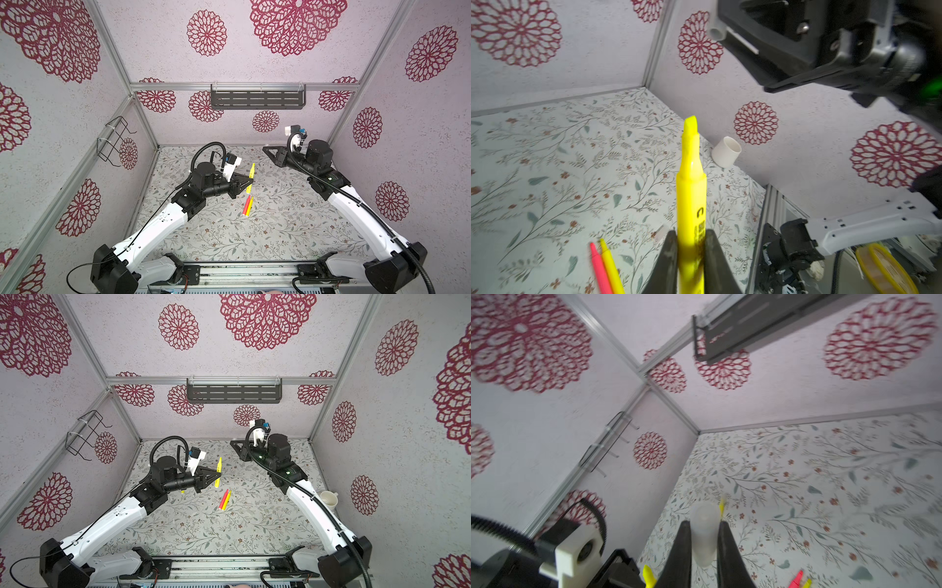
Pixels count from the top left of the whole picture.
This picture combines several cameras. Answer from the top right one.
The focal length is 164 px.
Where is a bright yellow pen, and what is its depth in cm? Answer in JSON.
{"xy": [691, 203], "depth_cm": 7.6}
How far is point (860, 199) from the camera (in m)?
0.592
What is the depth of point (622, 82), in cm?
73.3
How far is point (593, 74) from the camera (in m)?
0.599
